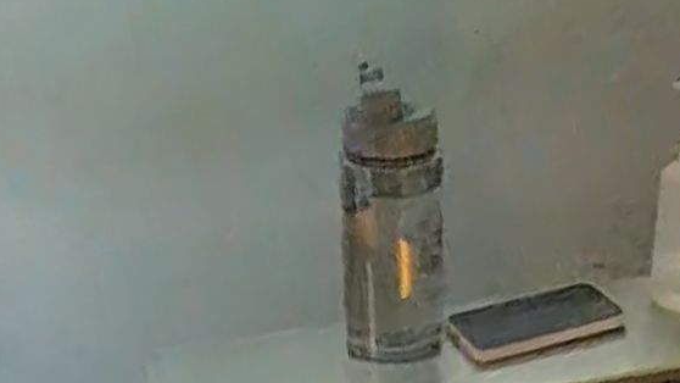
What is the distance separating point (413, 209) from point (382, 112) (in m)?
0.11

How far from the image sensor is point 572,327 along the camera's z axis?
0.91 m

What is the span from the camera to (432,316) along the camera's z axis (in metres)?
0.97

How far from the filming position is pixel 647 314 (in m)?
0.98

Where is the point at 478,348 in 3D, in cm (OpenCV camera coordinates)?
(13.3, 15.0, 92.7)

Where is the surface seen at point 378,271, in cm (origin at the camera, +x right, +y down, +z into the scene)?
(3.8, 7.8, 95.5)

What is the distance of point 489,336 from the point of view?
36.59 inches

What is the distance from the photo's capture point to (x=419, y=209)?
2.893ft

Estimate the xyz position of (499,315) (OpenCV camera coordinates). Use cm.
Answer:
(15.5, 12.1, 94.1)

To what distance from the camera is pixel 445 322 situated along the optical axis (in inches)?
37.21

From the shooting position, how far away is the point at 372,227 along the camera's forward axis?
916 mm

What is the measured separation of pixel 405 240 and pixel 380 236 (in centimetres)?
2.4

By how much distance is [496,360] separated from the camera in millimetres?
899

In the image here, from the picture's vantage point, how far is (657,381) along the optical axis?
854 mm

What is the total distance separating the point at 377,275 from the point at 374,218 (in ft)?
0.26
